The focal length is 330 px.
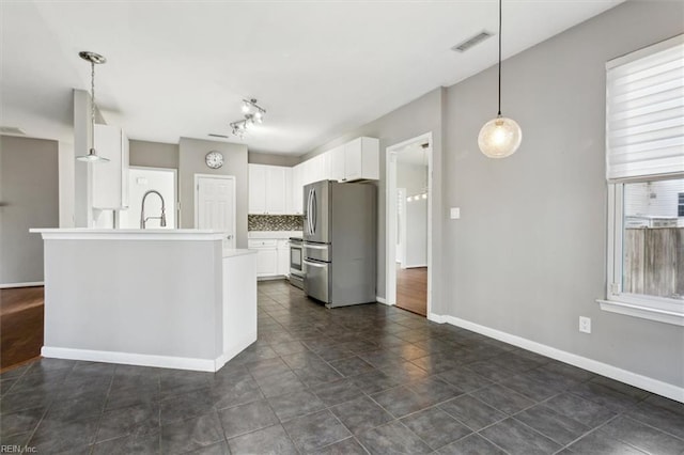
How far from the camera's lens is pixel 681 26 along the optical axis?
83.6 inches

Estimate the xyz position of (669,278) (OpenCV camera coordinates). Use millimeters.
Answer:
(2214, 343, 2250)

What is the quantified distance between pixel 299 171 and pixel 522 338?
5.16 m

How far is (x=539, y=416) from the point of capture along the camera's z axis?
1.98m

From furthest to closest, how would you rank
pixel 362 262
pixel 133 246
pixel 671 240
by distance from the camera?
1. pixel 362 262
2. pixel 133 246
3. pixel 671 240

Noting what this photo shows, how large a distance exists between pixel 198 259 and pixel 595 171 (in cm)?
315

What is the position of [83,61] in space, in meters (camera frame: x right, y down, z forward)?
(-2.51, -1.61, 3.23)

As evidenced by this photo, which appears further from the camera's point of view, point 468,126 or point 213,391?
point 468,126

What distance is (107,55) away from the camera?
3117mm

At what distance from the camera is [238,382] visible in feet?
7.89

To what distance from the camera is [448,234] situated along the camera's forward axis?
12.7 ft

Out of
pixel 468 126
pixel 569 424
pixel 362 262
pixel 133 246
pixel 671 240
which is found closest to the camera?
pixel 569 424

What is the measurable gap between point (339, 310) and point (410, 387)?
7.26ft

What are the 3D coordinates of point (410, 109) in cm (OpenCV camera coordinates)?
(89, -153, 431)

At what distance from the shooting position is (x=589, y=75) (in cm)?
259

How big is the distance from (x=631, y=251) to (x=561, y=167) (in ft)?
2.66

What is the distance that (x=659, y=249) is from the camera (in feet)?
7.54

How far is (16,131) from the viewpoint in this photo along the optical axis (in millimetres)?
5684

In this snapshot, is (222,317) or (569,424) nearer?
(569,424)

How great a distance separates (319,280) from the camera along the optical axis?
189 inches

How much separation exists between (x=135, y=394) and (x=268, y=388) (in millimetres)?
877

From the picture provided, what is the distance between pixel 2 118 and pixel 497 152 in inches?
267

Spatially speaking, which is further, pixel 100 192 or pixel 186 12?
pixel 100 192
